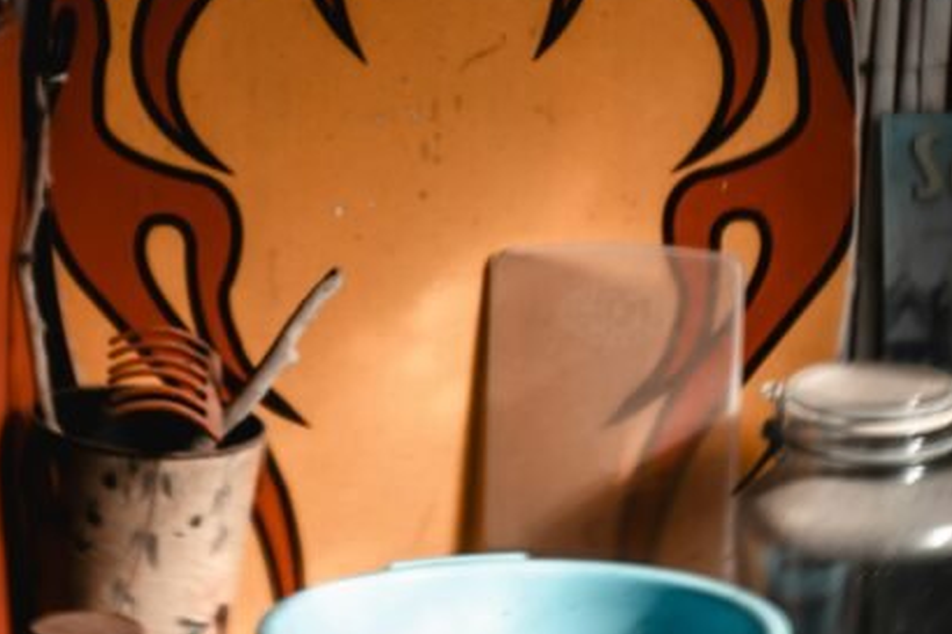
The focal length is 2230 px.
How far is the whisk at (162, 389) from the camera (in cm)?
228.3
